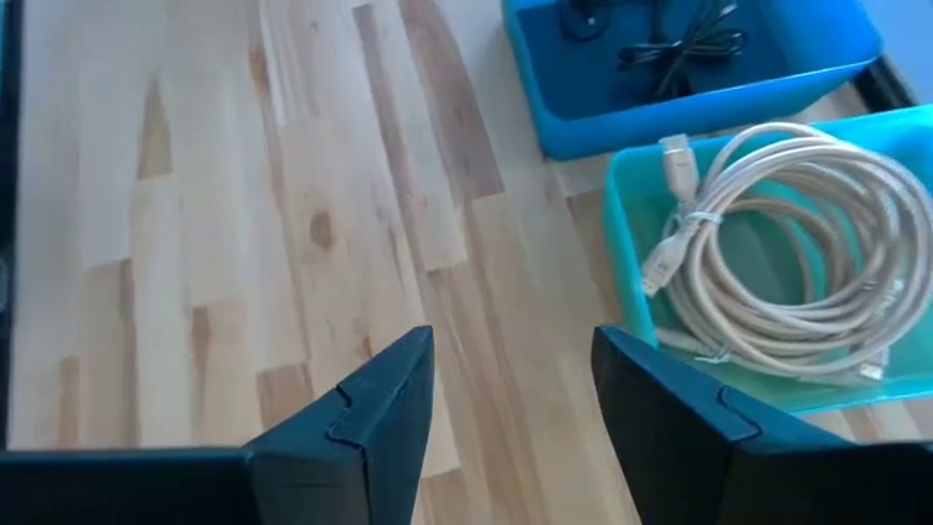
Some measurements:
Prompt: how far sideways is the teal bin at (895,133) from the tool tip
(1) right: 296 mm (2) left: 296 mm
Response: (1)

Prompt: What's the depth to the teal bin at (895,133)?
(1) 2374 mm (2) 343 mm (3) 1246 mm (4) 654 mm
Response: (2)

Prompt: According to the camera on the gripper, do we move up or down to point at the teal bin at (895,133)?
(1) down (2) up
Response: (2)

